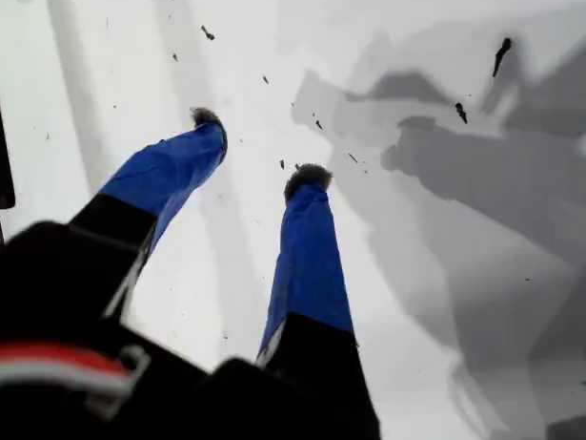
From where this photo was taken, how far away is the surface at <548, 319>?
approx. 11.6 centimeters
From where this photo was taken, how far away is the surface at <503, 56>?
approx. 10.1 centimeters
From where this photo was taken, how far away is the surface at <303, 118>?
approx. 14.3 centimeters
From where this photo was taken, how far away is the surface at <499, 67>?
approx. 10.3 centimeters
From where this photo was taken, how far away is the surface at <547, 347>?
approx. 11.9 centimeters
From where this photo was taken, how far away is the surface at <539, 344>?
approx. 12.0 centimeters
